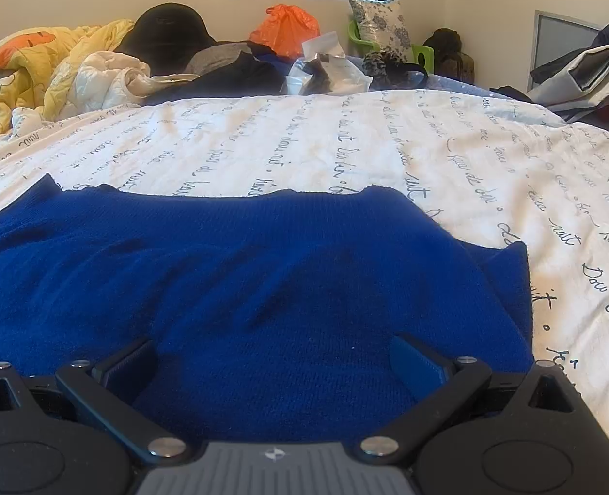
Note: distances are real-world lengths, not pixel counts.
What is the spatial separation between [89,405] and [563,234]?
0.32 m

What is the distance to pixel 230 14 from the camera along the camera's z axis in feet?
6.00

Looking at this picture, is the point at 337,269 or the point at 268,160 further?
the point at 268,160

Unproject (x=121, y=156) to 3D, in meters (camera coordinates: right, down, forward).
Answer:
(-0.217, -0.111, 0.385)

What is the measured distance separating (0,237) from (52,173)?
0.20 metres

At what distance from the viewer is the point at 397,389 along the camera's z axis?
0.376ft

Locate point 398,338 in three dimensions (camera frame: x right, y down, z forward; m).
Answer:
(0.033, 0.031, 0.119)

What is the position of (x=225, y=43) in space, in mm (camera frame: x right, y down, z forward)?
(-230, -627, 965)

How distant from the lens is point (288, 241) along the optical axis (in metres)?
0.21

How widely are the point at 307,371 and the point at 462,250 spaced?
117 millimetres

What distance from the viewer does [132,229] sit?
224 mm

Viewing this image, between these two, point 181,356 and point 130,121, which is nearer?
point 181,356

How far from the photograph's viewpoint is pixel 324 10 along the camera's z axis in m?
2.01

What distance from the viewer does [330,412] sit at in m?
0.11

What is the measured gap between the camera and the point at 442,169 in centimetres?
33.6

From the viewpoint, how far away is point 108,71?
2.137ft

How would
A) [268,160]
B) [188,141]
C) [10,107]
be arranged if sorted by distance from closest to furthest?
[268,160] < [188,141] < [10,107]

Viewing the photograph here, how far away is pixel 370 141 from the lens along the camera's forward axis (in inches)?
15.87

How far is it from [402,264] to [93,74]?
2.585 ft

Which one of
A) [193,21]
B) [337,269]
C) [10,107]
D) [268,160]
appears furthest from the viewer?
[193,21]

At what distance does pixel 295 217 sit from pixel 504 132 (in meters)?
0.42

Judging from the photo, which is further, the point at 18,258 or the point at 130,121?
the point at 130,121

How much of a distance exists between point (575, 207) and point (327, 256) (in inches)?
10.79
